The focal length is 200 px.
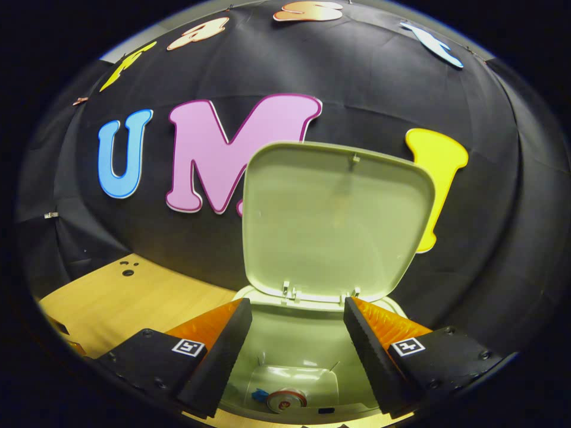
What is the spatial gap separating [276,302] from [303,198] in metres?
0.151

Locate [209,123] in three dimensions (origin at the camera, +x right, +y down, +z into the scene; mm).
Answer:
(-164, -218, 344)

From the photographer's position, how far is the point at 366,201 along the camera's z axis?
0.168 metres

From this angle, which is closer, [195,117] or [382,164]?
[382,164]

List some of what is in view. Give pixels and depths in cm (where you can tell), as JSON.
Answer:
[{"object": "lid", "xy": [332, 220], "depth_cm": 18.0}, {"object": "pop can", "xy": [286, 399]}]

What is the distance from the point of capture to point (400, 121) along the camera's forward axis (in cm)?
27.9

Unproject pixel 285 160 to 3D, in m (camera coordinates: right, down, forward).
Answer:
(-0.001, -0.054, 0.164)

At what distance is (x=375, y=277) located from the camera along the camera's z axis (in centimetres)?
19.7

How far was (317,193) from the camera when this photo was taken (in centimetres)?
17.2

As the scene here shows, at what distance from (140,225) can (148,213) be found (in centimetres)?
9.6

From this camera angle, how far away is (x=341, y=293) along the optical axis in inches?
8.38

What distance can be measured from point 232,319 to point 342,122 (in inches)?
14.40

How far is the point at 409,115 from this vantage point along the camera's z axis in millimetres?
268

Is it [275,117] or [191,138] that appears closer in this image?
[275,117]

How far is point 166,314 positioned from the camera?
1.369 feet

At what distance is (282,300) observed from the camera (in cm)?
21.9

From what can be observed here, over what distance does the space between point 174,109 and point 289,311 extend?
53.4cm

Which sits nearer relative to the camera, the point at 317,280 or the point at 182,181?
the point at 317,280
